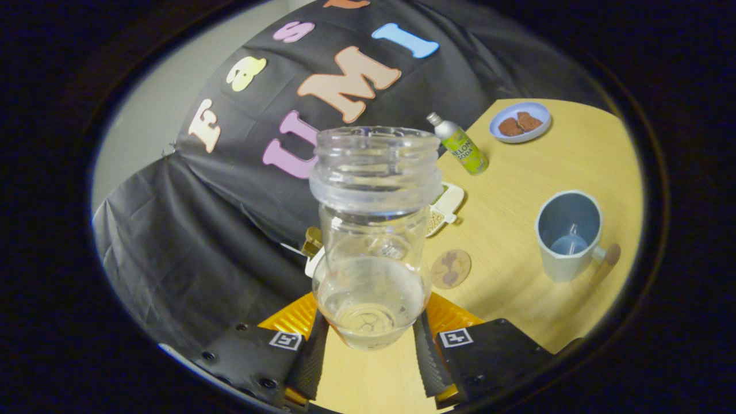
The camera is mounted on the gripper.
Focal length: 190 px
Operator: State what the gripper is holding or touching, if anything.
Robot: The gripper is holding a clear, transparent bottle or jar with a ridged neck.
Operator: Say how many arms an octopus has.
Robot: An octopus has eight arms.
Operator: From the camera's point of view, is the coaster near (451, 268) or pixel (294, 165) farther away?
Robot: pixel (294, 165)
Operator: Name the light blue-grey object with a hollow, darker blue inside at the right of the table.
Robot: A mug
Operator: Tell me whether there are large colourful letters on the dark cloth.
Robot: Yes, there are large colourful letters on the dark cloth.
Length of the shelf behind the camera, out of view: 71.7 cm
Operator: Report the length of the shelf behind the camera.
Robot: 71.7 cm
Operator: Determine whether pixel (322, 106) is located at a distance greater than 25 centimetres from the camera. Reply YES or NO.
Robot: YES
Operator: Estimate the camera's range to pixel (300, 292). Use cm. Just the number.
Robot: 75.4
